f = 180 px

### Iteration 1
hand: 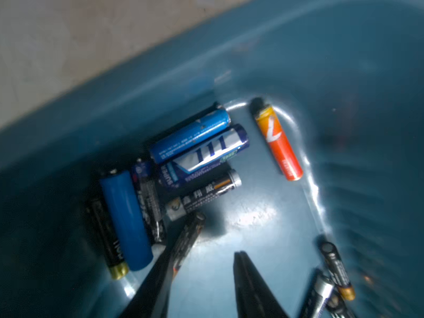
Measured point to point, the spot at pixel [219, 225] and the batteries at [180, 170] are 4.5 cm apart.
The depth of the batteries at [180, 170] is 8.4 cm.
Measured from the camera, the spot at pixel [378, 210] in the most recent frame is 9.2 cm away.

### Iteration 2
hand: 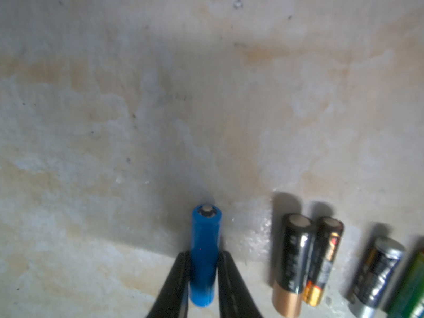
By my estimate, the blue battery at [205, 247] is 8.0 cm from the camera.

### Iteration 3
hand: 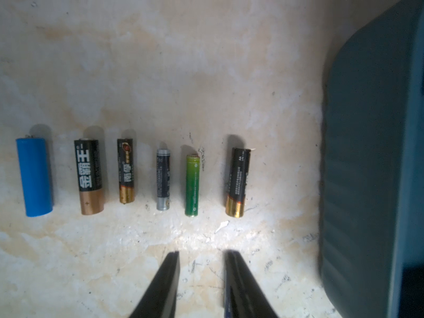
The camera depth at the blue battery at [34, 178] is 11.3 cm.
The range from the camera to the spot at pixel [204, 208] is 14.3 cm.

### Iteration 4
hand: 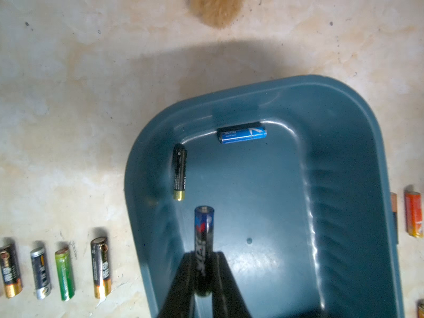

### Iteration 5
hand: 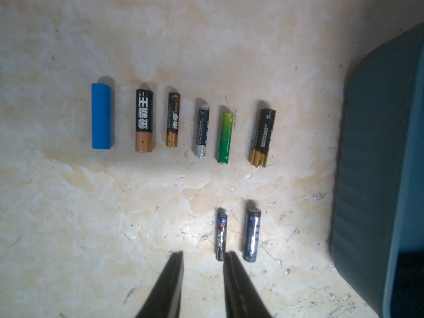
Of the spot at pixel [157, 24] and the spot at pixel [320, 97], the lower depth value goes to the spot at pixel [157, 24].
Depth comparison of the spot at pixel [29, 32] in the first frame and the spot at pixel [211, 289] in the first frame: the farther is the spot at pixel [211, 289] in the first frame.
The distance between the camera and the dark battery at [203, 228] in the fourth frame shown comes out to 7.8 cm.
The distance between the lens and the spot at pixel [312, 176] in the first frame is 11.4 cm.
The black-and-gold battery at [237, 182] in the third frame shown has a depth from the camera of 13.0 cm.
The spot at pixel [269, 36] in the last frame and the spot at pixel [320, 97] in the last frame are 7.2 cm apart.
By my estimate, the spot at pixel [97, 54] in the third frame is 11.9 cm from the camera.
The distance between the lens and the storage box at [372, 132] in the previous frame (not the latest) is 11.2 cm.
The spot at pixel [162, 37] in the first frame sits 8.6 cm from the camera.
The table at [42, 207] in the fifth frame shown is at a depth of 15.5 cm.
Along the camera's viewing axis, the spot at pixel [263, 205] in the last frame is 17.9 cm out.
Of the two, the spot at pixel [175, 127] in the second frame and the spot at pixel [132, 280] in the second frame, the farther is the spot at pixel [132, 280] in the second frame.
